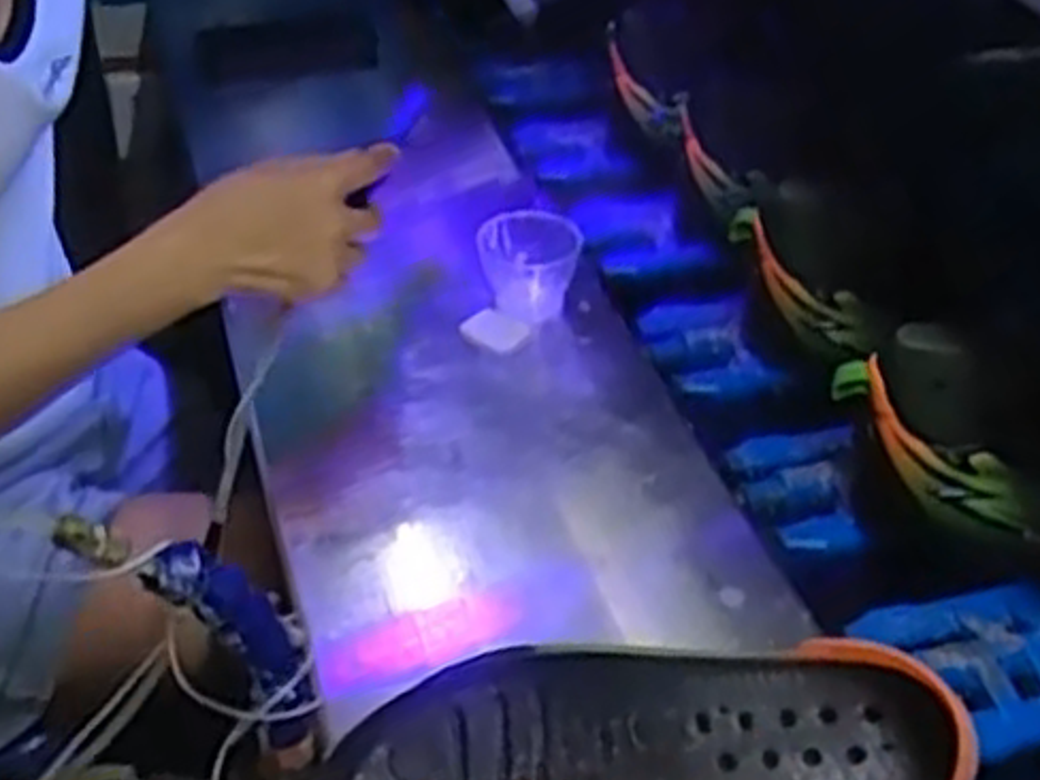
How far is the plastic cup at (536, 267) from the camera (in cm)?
87.2
